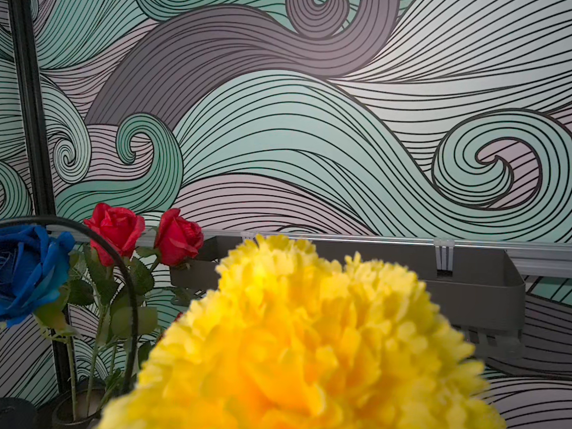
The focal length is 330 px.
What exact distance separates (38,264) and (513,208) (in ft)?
1.621

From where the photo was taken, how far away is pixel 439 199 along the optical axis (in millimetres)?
445

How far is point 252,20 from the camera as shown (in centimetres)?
50.3

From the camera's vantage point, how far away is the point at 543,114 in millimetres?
385

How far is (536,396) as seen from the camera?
0.438m

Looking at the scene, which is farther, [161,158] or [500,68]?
[161,158]

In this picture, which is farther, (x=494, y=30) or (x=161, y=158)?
(x=161, y=158)

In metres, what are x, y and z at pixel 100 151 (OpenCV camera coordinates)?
(-0.385, -0.123, 0.674)

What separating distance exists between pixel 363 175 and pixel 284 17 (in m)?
0.249

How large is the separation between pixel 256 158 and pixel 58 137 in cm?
49.6

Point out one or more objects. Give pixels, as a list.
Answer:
- big yellow carnation [303,384]

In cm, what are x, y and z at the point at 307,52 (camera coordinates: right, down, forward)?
(3.1, -22.2, 47.9)

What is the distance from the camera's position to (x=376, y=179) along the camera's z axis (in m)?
0.472

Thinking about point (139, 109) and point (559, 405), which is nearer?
point (559, 405)

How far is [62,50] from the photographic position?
26.59 inches

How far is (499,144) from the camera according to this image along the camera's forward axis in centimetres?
40.7

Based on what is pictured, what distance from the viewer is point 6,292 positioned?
0.229 metres

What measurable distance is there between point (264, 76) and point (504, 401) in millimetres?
538
